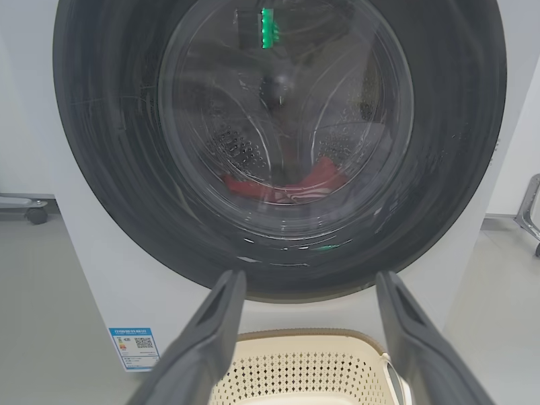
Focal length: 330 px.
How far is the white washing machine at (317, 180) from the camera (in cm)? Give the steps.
True size: about 53.7 cm
Endpoints: (52, 180), (494, 180)
Size in pixels = 494 - 52 = 442 px
Distance = focal length * true size / size in pixels = 330 * 53.7 / 442 = 40.1 cm
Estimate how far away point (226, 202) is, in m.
0.427
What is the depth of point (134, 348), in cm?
52.2
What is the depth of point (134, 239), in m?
0.379
